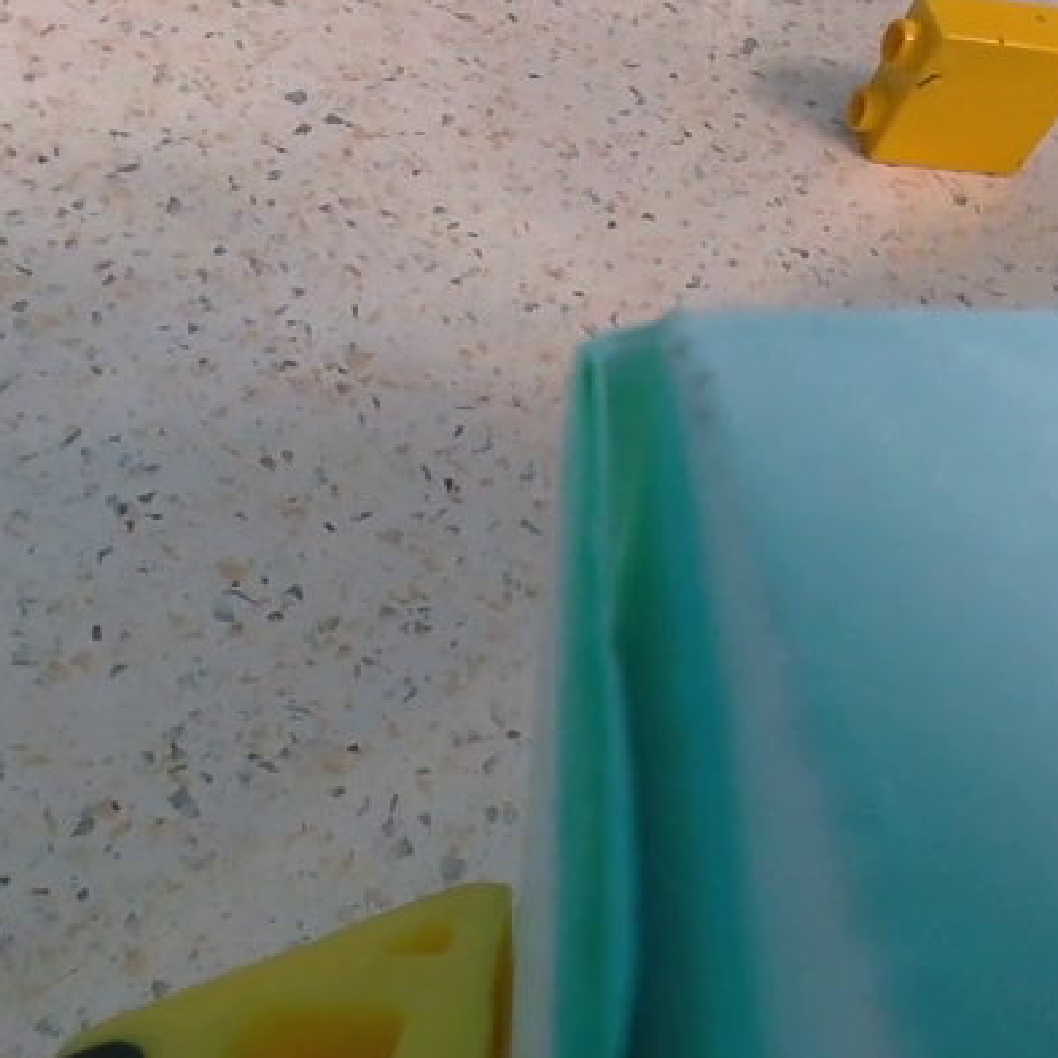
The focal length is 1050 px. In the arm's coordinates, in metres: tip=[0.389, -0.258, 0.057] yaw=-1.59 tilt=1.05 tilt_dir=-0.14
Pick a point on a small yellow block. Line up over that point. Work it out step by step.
Small yellow block: pixel (975, 79)
Spot straight below the gripper: (472, 1016)
Error right in the picture ≈ 0.093 m
Error up in the picture ≈ 0.179 m
Picture right, in the arm's axes = (cos(yaw), sin(yaw)) = (cos(-1.59), sin(-1.59)) = (-0.019, -1.000)
Picture up, in the arm's axes = (-sin(yaw), cos(yaw)) = (1.000, -0.019)
Move = error right × picture right + error up × picture up = 0.093 × (-0.019, -1.000) + 0.179 × (1.000, -0.019) = (0.177, -0.096) m
Target = tip + move = (0.389, -0.258) + (0.177, -0.096) = (0.566, -0.354) m
Length of the move = √(0.177² + (-0.096)²) = 0.201 m
Lined up before the move (within 0.02 m)? 0.201 ≥ 0.02, so no
